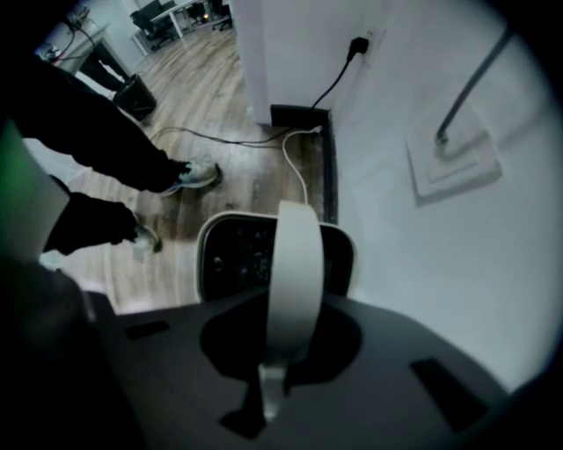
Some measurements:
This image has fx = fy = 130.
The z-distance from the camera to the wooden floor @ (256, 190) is 422mm.
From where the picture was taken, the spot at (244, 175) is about 428mm away.
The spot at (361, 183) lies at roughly 221mm from the camera.
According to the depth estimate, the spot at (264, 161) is 433mm from the camera.
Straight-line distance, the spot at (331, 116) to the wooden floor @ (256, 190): 354mm.
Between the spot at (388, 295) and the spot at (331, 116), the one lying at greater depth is the spot at (331, 116).
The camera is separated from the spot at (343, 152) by 295mm.
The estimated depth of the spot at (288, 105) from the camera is 357mm.
